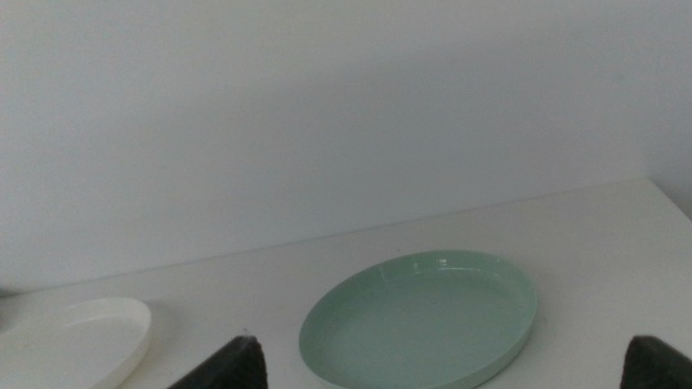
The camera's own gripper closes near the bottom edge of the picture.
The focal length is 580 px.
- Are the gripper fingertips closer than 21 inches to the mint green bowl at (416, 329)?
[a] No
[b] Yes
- b
